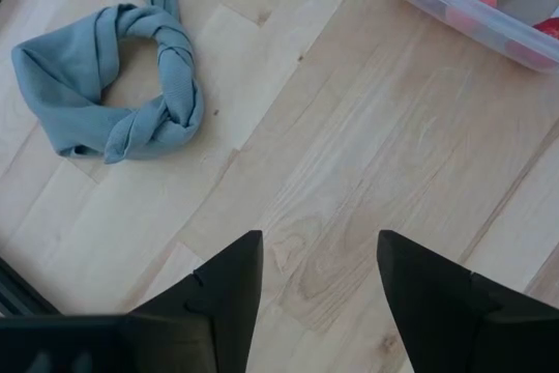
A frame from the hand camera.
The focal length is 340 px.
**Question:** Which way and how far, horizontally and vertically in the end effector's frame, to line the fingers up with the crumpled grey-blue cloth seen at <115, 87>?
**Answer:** left by 172 millimetres / up by 40 millimetres

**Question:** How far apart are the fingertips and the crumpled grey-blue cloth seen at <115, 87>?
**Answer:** 281 millimetres

